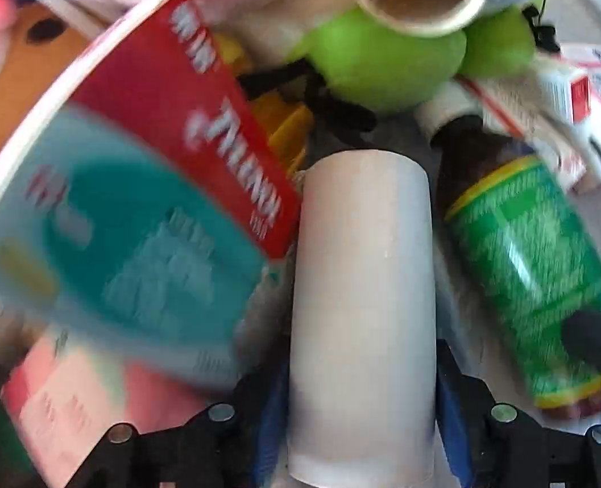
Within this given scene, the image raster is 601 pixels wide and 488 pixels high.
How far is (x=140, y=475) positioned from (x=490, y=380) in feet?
0.41

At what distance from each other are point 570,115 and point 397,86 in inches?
3.87

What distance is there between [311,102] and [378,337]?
89 millimetres

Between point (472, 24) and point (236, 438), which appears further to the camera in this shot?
point (472, 24)

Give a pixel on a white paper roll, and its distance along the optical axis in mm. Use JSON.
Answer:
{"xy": [363, 317], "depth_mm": 94}

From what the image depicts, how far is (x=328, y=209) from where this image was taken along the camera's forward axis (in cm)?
10.9

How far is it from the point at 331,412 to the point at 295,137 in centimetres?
9.5

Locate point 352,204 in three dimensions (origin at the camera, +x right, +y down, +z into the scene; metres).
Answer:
(0.016, -0.012, 0.106)

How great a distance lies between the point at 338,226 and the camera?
0.10m

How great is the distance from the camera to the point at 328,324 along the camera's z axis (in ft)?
0.32

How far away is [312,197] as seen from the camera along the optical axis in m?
0.12

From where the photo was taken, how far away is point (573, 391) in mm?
82

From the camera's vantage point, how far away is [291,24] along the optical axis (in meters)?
0.10

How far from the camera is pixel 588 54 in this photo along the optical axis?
135 mm

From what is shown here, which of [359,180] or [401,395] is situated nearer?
[401,395]

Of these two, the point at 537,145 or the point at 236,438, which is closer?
the point at 236,438

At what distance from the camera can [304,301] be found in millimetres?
105

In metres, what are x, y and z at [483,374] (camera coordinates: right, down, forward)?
(0.070, 0.052, 0.118)
